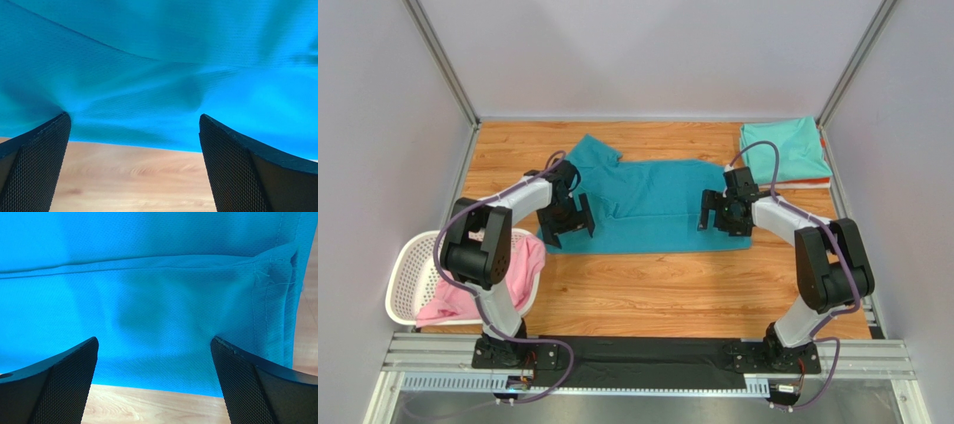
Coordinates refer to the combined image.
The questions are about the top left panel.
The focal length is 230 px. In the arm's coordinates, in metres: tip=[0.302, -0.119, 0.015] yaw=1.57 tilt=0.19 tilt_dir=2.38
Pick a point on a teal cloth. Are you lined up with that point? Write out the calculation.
Teal cloth: pixel (144, 56)
Going straight down, the gripper lands at: (132, 109)
Gap right in the image ≈ 0.007 m
Gap up in the image ≈ 0.043 m
Image right, in the arm's axes = (cos(yaw), sin(yaw)) = (cos(1.57), sin(1.57)) = (0.001, 1.000)
Image up, in the arm's axes = (-sin(yaw), cos(yaw)) = (-1.000, 0.001)
Move = gap right * image right + gap up * image up = 0.007 * (0.001, 1.000) + 0.043 * (-1.000, 0.001) = (-0.043, 0.007) m
Goal = tip + move = (0.302, -0.119) + (-0.043, 0.007) = (0.259, -0.112) m
Distance to move = sqrt((-0.043)^2 + 0.007^2) = 0.044 m
Lined up (within 0.02 m)? 0.044 >= 0.02, so no
